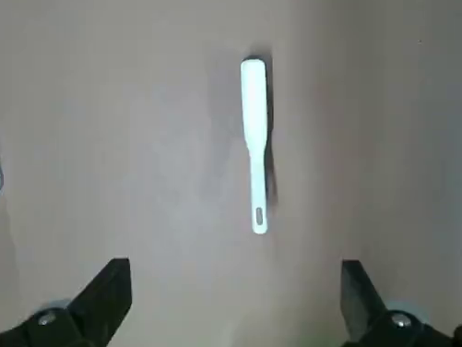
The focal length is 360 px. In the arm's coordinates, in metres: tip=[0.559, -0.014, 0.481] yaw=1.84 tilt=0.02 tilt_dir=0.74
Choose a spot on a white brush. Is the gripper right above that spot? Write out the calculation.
White brush: at (255, 136)
Going straight down, the gripper lands at: (254, 143)
Offset right in the image ≈ 0.003 m
Offset up in the image ≈ 0.012 m
Image right, in the arm's axes = (cos(yaw), sin(yaw)) = (cos(1.84), sin(1.84)) = (-0.266, 0.964)
Image up, in the arm's axes = (-sin(yaw), cos(yaw)) = (-0.964, -0.266)
Move = offset right × image right + offset up × image up = 0.003 × (-0.266, 0.964) + 0.012 × (-0.964, -0.266) = (-0.012, 0.000) m
Target = tip + move = (0.559, -0.014) + (-0.012, 0.000) = (0.547, -0.014) m
Distance to move = √((-0.012)² + 0.000²) = 0.012 m
Lined up (within 0.02 m)? 0.012 < 0.02, so yes
